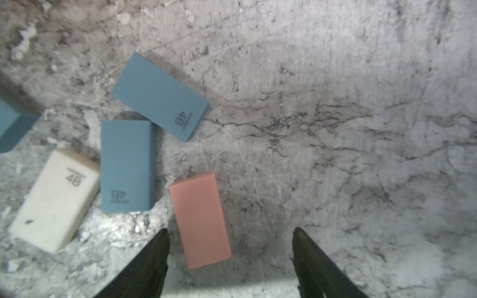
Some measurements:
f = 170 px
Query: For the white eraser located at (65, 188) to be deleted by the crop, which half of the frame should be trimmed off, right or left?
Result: Left.
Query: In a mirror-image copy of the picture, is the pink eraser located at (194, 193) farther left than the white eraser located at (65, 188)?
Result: Yes.
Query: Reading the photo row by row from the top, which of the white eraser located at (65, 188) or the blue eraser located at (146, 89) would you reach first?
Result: The blue eraser.
